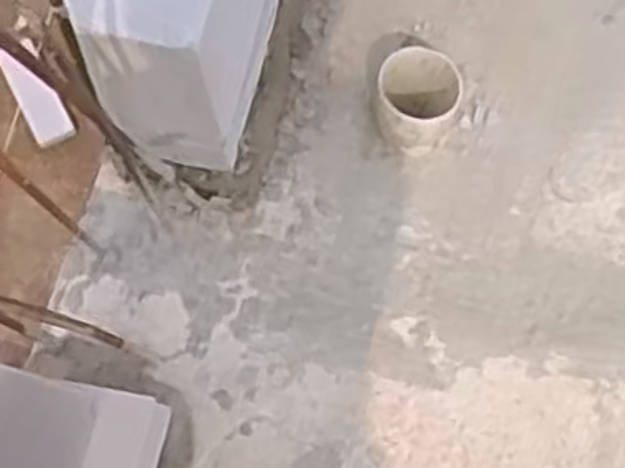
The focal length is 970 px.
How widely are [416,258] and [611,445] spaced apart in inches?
9.42

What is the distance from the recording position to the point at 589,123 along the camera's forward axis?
37.91 inches

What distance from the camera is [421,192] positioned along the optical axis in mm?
934

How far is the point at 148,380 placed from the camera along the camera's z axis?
2.833ft

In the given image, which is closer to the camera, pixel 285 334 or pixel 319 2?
pixel 285 334

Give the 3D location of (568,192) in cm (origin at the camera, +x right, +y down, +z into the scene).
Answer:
(25.1, -4.0, 93.9)

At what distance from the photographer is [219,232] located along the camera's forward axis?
0.911 meters

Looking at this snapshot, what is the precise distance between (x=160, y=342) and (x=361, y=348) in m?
0.178

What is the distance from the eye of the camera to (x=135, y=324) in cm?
88.3

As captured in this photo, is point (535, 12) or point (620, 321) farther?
point (535, 12)

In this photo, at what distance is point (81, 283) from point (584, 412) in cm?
46.6

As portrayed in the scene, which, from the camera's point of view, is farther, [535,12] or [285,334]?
[535,12]

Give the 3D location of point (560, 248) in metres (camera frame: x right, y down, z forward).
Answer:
(0.237, 0.014, 0.921)

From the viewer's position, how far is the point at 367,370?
2.878 ft

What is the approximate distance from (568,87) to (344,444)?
42.2 centimetres

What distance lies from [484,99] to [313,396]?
1.127 feet

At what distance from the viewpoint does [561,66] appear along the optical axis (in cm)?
98.0

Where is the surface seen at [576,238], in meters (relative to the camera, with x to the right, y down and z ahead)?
(0.254, 0.005, 0.924)

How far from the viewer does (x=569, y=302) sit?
899 mm

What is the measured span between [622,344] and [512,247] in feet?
0.438

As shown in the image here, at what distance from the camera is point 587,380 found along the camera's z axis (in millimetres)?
869
